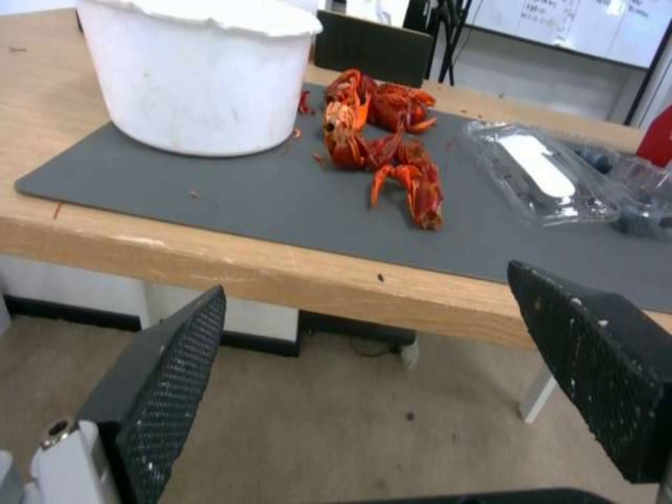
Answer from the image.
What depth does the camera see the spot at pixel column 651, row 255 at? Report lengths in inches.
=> 12.8 in
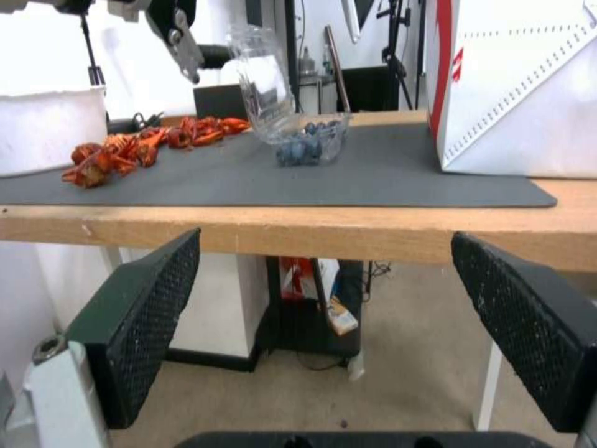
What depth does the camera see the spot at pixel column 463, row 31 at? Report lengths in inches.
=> 10.5 in
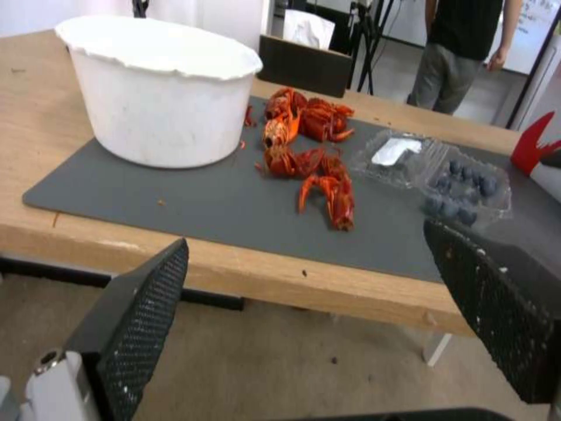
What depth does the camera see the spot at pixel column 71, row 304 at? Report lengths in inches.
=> 42.8 in
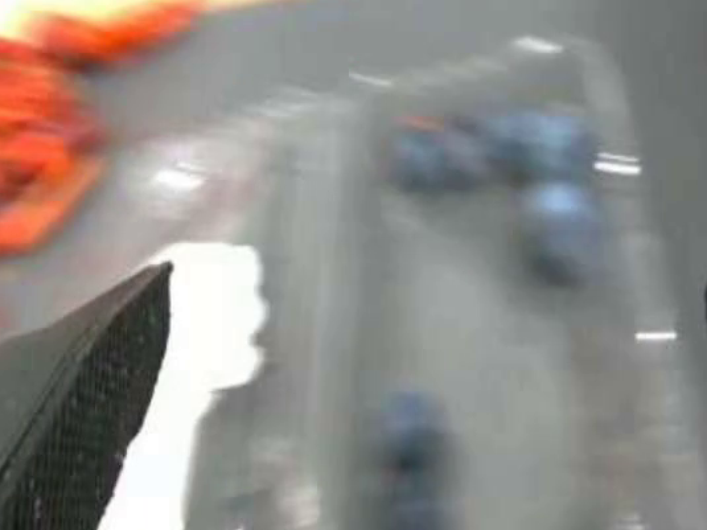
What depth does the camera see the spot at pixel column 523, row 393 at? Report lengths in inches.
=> 8.3 in
